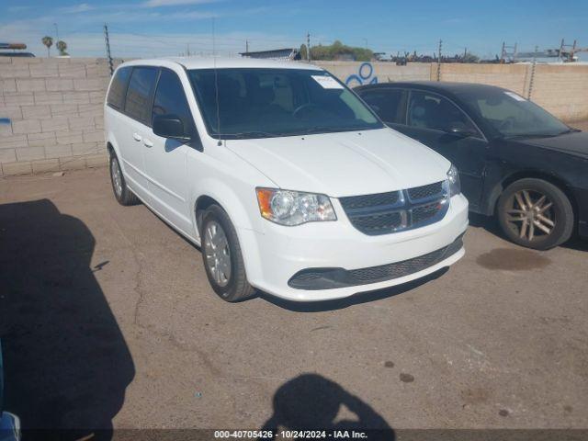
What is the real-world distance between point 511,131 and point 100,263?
453 cm

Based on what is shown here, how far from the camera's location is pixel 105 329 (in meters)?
3.57

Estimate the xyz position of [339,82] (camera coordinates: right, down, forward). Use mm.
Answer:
(468, -1424, 5117)

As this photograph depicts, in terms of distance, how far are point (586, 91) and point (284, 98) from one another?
17055 mm

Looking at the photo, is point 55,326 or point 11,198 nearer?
point 55,326

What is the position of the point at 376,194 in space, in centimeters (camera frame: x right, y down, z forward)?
(56, -18, 338)

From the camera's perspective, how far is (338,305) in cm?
389

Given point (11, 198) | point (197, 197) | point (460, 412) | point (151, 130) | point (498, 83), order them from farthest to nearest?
point (498, 83)
point (11, 198)
point (151, 130)
point (197, 197)
point (460, 412)

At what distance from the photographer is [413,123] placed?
6.18 meters

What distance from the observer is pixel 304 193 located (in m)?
3.28

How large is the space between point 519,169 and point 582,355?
2312 mm

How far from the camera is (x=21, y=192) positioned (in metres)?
7.40

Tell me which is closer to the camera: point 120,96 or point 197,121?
point 197,121

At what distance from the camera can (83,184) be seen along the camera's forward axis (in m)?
7.90

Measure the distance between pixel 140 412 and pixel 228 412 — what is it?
19.1 inches

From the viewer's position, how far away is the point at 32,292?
4.11 meters

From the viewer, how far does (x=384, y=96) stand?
6.61m

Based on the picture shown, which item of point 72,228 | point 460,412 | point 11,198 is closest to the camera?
point 460,412

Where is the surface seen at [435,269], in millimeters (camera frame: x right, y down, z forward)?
(1080, 374, 3781)

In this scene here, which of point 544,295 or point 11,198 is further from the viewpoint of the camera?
point 11,198

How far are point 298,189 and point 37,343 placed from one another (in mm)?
2061

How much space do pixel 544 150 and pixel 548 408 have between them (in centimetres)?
299

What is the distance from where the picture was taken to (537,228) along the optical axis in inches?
200
